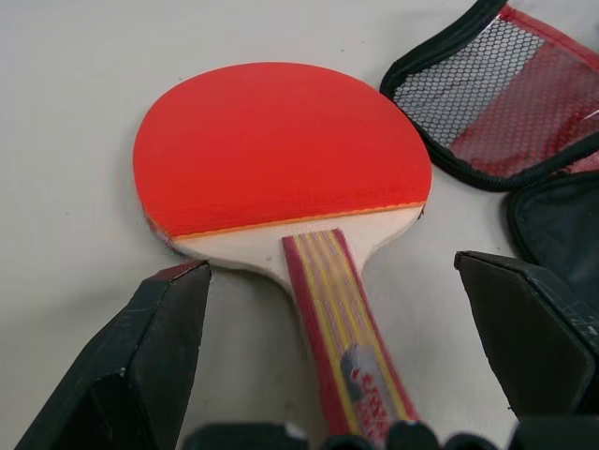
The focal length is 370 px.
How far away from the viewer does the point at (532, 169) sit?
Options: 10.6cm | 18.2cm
18.2cm
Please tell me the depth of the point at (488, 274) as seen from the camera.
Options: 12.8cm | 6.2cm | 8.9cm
8.9cm
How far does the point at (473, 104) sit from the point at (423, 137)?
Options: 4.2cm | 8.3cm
4.2cm
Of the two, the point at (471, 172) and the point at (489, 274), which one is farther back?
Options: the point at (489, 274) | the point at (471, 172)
the point at (471, 172)
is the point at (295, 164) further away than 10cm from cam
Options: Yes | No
Yes
